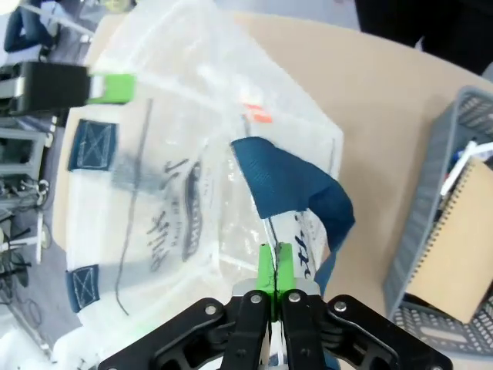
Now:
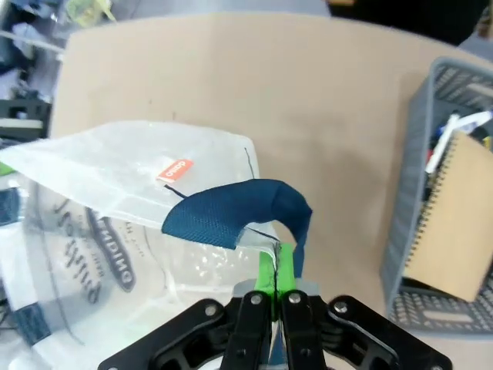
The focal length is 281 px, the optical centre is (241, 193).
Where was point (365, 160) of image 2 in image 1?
[382, 176]
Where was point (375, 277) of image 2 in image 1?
[378, 290]
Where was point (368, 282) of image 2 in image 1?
[371, 294]
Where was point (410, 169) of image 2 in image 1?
[425, 190]
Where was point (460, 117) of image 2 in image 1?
[477, 144]
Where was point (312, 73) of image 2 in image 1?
[341, 85]
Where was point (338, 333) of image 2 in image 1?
on the gripper
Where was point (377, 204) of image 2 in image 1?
[389, 219]
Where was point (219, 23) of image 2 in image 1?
[254, 24]
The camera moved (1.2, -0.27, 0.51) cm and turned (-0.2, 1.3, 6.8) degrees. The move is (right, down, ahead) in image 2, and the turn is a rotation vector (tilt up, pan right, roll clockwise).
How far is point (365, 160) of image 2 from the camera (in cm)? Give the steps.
Match in image 1: (382, 176)
Lens distortion: too large to triangulate
Depth by eye ≈ 27.3 cm
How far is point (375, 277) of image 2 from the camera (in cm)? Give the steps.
Match in image 1: (378, 290)
Lens distortion: too large to triangulate
Depth by eye ≈ 27.3 cm
